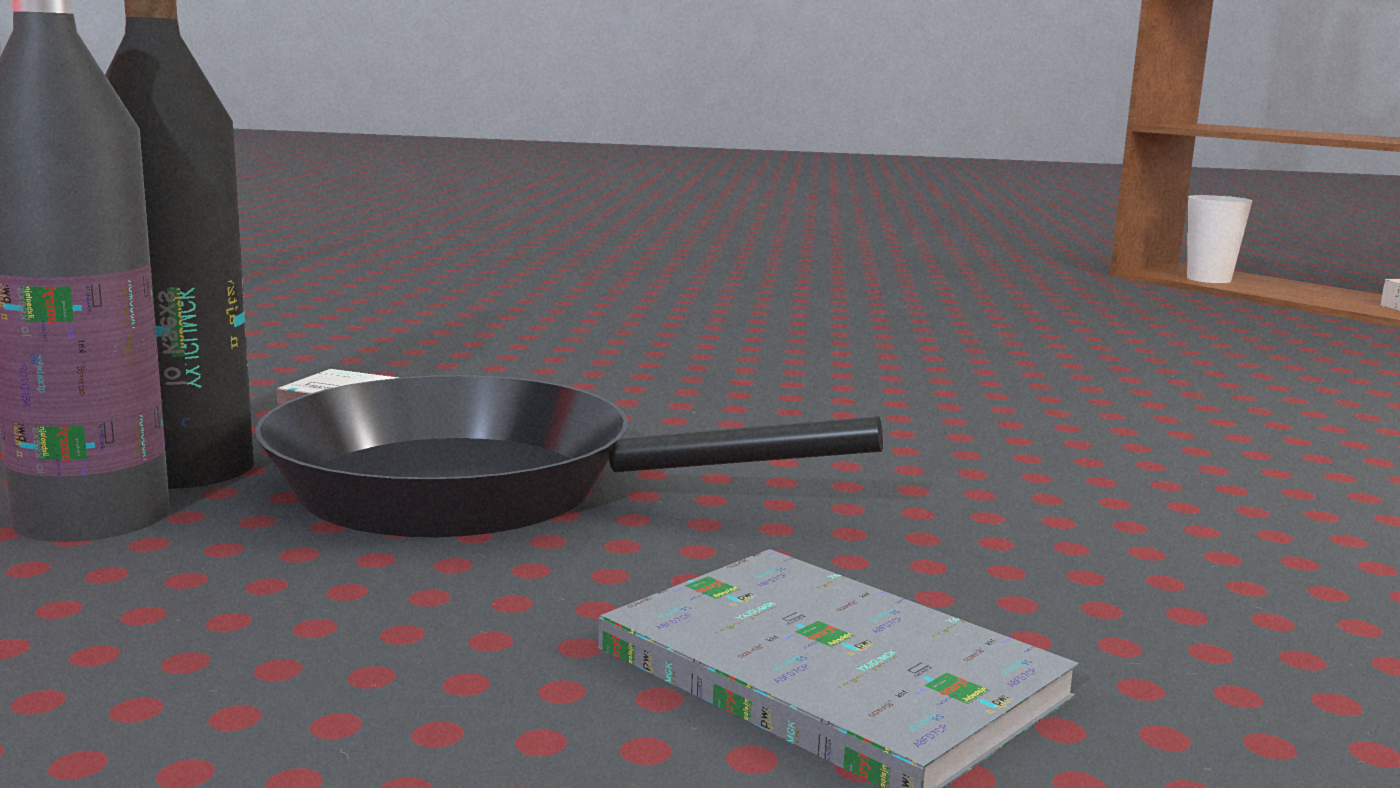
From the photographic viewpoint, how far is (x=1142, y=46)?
1697 mm

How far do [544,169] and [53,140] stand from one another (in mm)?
2383

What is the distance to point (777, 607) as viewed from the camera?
2.117ft

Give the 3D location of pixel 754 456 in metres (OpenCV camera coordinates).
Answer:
(0.034, 0.039, 0.792)

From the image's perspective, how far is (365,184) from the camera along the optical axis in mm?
2601

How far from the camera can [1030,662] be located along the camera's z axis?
23.44 inches

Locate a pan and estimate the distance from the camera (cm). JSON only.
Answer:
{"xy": [493, 442], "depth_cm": 93.9}

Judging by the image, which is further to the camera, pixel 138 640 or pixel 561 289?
pixel 561 289

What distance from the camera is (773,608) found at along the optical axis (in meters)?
0.644

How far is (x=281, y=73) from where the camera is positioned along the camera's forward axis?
3951mm

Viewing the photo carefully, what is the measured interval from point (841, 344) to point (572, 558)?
0.628 metres

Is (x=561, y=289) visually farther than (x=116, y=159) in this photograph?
Yes

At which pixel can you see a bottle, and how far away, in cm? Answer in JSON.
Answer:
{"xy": [189, 247], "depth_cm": 80.1}

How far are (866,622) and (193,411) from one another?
1.522ft

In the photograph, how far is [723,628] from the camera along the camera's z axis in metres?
0.620

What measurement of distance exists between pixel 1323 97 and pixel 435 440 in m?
3.499

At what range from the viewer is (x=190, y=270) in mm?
804

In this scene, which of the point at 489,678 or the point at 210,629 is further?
the point at 210,629

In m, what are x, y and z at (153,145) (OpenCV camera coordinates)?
(-0.332, -0.151, 0.777)
